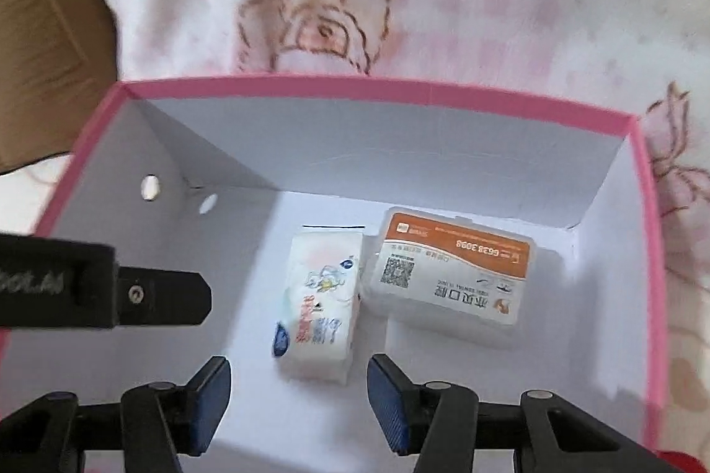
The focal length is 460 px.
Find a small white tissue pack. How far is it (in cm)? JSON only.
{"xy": [319, 311], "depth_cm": 24.7}
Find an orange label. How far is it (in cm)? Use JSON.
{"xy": [465, 242], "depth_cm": 23.1}
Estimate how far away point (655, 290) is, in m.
0.132
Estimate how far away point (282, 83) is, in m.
0.216
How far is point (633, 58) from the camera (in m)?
0.165
